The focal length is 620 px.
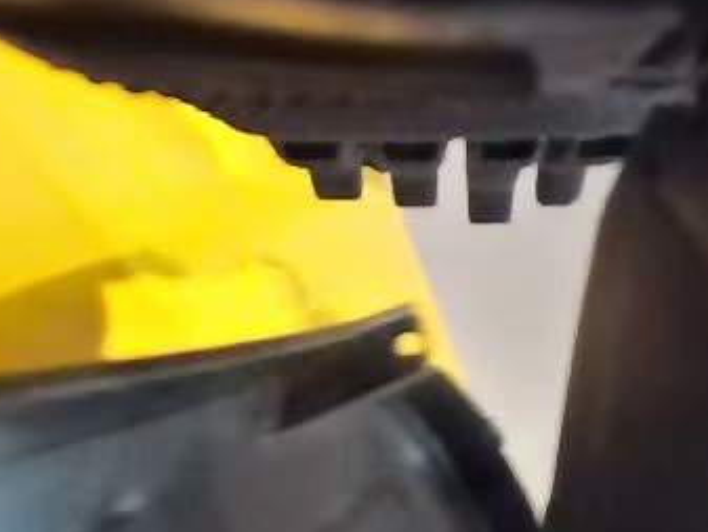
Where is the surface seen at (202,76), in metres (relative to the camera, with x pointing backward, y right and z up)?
(-0.068, -0.015, 0.020)

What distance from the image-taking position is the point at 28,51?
0.228 feet

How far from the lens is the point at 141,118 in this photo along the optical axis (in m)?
0.177

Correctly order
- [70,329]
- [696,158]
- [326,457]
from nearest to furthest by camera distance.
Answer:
1. [696,158]
2. [326,457]
3. [70,329]

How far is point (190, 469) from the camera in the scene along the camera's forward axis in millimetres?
80

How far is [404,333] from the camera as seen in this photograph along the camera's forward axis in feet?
0.388

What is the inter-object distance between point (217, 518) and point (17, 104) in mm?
104

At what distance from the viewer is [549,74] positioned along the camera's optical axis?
6.0 centimetres

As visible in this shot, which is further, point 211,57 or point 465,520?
point 465,520

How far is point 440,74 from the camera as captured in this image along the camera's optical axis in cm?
6.2

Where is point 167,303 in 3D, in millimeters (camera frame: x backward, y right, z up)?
(-155, -42, -9)

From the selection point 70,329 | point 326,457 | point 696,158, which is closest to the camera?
point 696,158

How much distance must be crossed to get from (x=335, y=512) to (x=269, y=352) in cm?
2.4

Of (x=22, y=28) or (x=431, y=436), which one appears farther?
(x=431, y=436)

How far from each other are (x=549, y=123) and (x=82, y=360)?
0.100 m

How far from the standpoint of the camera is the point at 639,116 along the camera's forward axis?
0.067 metres

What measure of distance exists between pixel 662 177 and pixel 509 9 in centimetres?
2.0

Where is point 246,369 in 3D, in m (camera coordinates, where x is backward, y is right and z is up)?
(-0.090, -0.014, -0.014)

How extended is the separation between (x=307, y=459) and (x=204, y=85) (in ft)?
0.169

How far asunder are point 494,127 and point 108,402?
0.054m

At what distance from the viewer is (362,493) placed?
0.095 meters

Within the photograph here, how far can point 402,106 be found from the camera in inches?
2.85

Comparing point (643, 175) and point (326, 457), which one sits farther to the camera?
point (326, 457)
